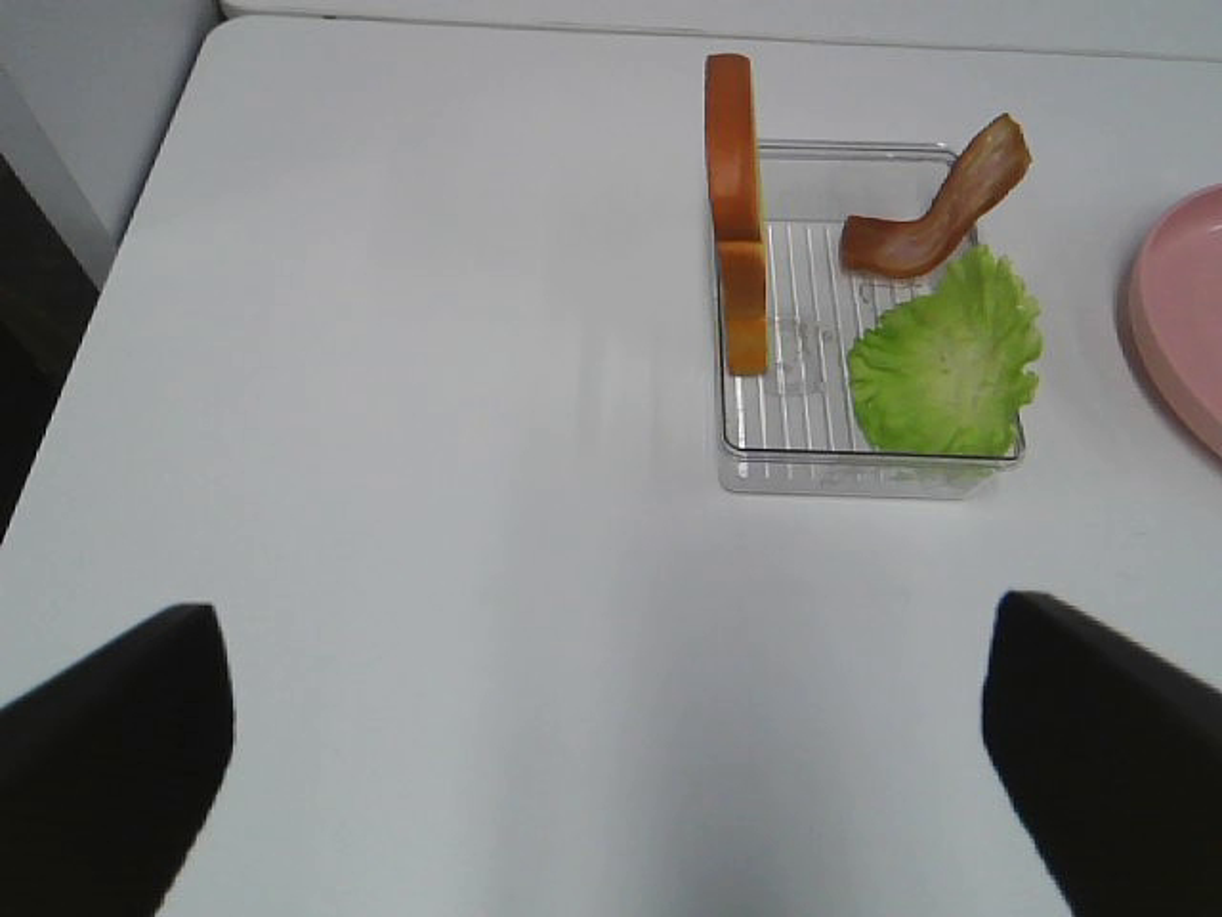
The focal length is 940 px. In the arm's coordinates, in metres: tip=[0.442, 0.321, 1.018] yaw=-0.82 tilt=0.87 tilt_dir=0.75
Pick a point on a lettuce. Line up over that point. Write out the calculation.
Lettuce: pixel (949, 356)
Going straight down, the gripper lands at: (590, 856)
Offset right in the picture ≈ 0.177 m
Offset up in the picture ≈ 0.228 m
Picture right, in the arm's axes = (cos(yaw), sin(yaw)) = (cos(-0.82), sin(-0.82)) = (0.682, -0.731)
Picture up, in the arm's axes = (-sin(yaw), cos(yaw)) = (0.731, 0.682)
Move = offset right × picture right + offset up × picture up = 0.177 × (0.682, -0.731) + 0.228 × (0.731, 0.682) = (0.287, 0.026) m
New position = tip + move = (0.442, 0.321) + (0.287, 0.026) = (0.729, 0.347) m
Distance to move = √(0.287² + 0.026²) = 0.288 m
Already lined up (within 0.02 m)? 0.288 ≥ 0.02, so no
